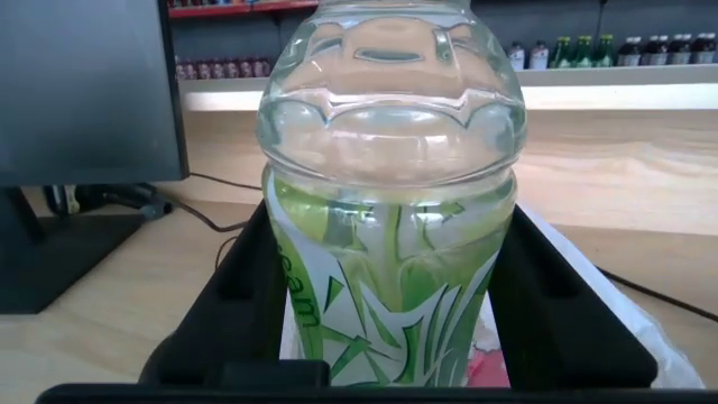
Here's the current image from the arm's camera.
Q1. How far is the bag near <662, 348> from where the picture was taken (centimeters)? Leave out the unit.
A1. 21.9

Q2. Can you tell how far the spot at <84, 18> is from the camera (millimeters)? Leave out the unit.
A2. 330

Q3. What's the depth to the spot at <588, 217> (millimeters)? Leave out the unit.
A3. 436

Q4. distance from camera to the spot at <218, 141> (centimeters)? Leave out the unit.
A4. 50.6

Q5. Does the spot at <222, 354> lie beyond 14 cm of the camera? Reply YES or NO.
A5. NO.

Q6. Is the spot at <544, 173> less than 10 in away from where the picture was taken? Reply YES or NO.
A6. NO.

